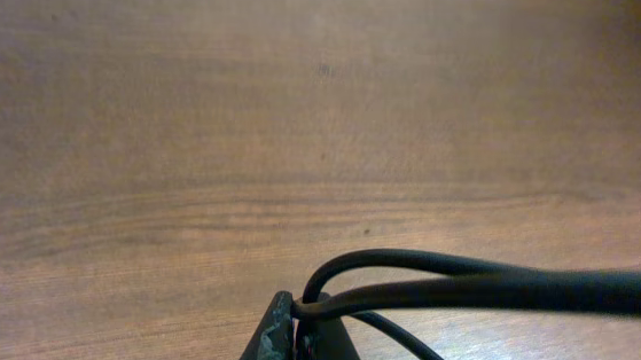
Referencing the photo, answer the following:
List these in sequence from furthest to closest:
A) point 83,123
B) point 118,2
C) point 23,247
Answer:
point 118,2 → point 83,123 → point 23,247

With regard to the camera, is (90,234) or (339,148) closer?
(90,234)

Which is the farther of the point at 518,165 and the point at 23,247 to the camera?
the point at 518,165

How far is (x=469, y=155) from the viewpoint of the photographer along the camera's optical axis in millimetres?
391

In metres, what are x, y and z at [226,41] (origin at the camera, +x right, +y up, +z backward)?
(-0.091, 0.133, -0.355)

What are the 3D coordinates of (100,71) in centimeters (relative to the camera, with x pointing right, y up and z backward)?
(-18.7, 9.2, -30.9)

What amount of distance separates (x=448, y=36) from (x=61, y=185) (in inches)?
16.81

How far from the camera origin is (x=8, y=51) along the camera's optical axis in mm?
293

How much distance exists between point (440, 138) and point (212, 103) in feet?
0.753

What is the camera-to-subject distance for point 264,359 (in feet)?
0.203

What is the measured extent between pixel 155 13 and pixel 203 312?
0.275 meters

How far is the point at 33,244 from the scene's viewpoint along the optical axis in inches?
9.91

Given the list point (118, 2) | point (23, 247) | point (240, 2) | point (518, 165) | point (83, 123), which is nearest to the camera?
point (23, 247)

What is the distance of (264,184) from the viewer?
31.6cm

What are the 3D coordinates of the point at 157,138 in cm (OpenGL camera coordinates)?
(-13.5, 3.5, -30.3)

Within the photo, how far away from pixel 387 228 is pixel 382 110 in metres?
0.122

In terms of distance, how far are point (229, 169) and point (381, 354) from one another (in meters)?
0.193

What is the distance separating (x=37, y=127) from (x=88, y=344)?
6.61 inches

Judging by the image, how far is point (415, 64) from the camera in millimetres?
415

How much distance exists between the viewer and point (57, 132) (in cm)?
28.2

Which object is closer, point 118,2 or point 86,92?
point 86,92

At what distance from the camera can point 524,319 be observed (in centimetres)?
34.1

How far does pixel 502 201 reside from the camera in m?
0.382
